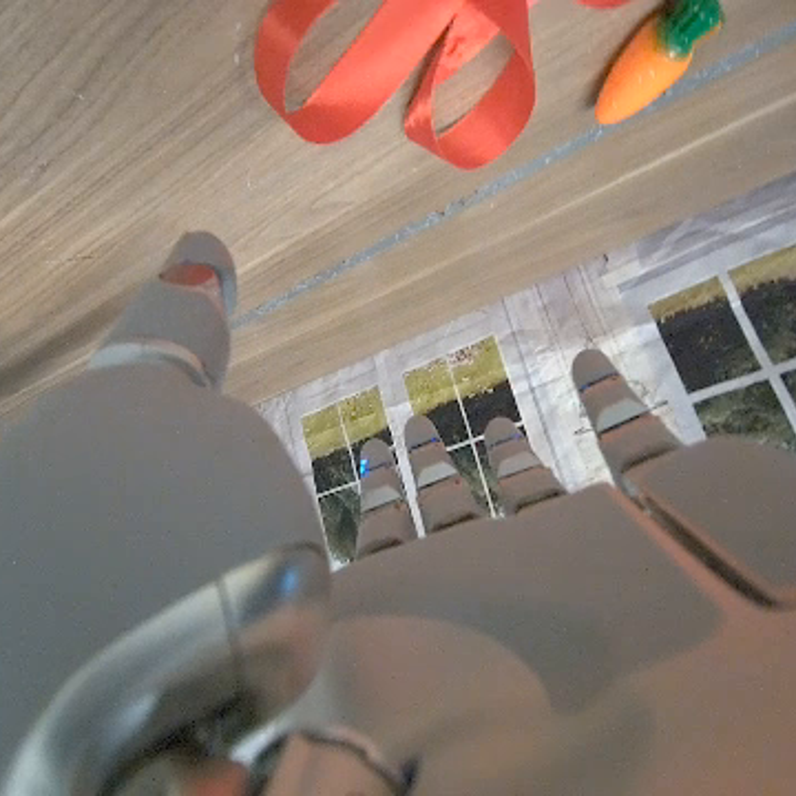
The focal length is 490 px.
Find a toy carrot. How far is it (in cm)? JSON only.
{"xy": [651, 65], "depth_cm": 34.2}
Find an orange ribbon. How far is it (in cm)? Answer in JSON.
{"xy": [478, 142], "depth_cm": 36.8}
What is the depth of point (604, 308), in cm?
65.7
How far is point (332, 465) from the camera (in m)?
0.800
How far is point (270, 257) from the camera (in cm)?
48.1
